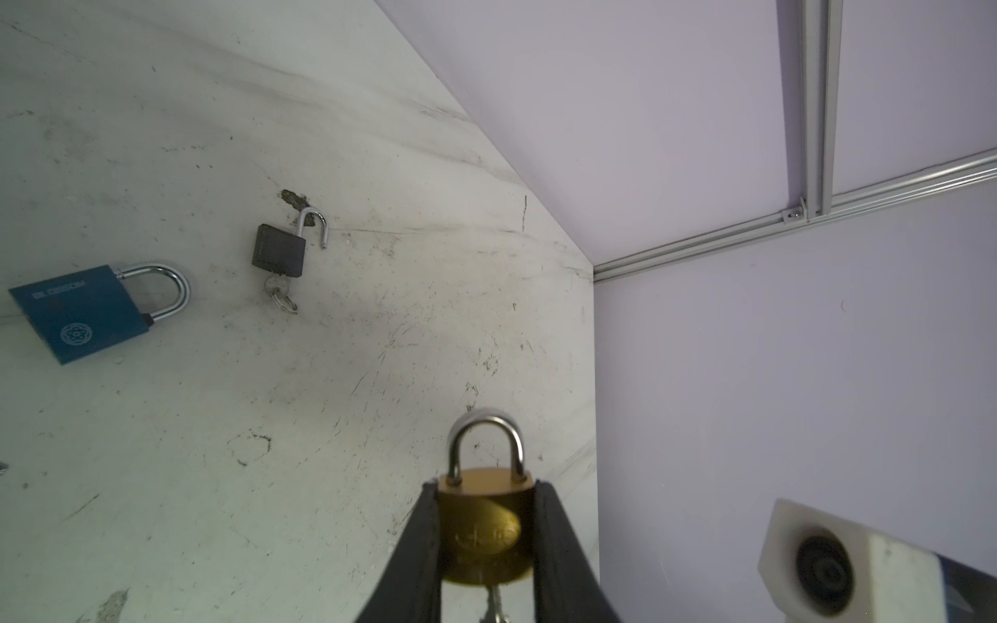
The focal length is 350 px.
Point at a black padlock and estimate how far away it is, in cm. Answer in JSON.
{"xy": [278, 252], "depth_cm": 25.5}
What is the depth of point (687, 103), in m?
0.481
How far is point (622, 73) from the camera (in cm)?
45.7
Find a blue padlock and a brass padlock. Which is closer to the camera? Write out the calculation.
Blue padlock: pixel (81, 310), depth ~ 17.3 cm
Brass padlock: pixel (483, 496), depth ~ 8.4 cm
Compare the depths: 8.4 < 17.3
Closer: brass padlock
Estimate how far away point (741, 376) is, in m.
0.600
